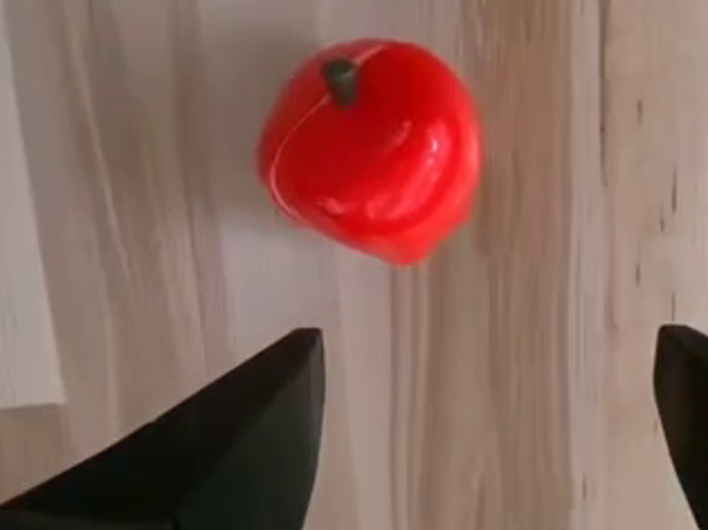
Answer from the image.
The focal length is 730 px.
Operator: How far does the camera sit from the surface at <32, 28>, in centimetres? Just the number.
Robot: 21.6
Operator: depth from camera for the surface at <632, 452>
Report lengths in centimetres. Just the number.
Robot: 25.6
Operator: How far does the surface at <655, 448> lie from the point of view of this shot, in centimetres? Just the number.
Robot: 25.6
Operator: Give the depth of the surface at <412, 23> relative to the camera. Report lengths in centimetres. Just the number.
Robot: 22.0
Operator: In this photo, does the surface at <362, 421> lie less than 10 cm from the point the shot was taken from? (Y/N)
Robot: N
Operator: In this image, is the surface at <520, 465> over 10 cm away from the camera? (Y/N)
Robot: Y
